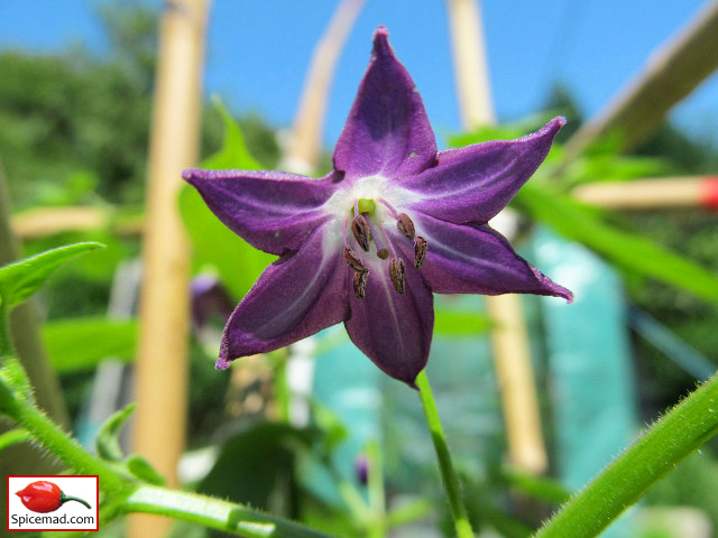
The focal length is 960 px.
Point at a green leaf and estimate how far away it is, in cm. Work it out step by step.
Position in the image: (211, 229)
Endpoints: (215, 99), (236, 296)
Size in the image = √((236 - 215)² + (296 - 99)²) = 198 px
True size ≈ 2.2 cm
Depth = focal length × true size / size in the image = 960 × 2.2 / 198 = 10.7 cm
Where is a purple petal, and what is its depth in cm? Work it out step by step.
Position in the image: (478, 263)
Endpoints: (402, 243), (572, 295)
Size in the image = √((572 - 402)² + (295 - 243)²) = 178 px
True size ≈ 1.2 cm
Depth = focal length × true size / size in the image = 960 × 1.2 / 178 = 6.5 cm
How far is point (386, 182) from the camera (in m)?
0.069
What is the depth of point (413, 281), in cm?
6.8
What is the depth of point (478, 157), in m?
0.064
